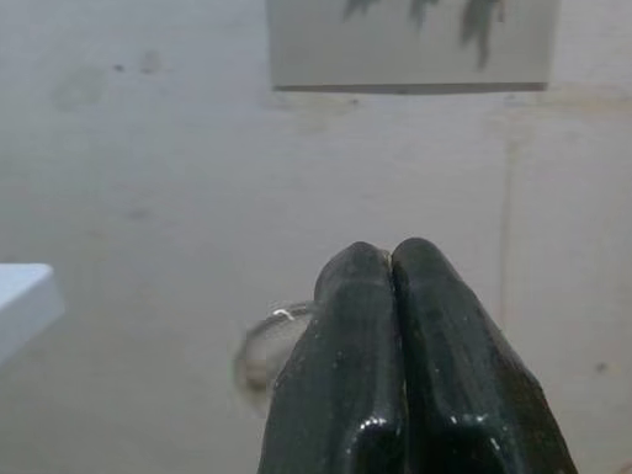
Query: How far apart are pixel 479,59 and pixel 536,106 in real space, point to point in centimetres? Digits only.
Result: 7.9
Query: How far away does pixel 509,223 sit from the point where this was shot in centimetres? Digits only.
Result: 57.0
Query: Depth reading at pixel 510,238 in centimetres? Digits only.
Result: 57.7
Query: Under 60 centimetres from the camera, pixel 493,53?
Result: Yes
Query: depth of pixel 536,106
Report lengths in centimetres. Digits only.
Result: 51.4
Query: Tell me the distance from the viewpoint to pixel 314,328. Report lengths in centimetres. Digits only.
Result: 7.0
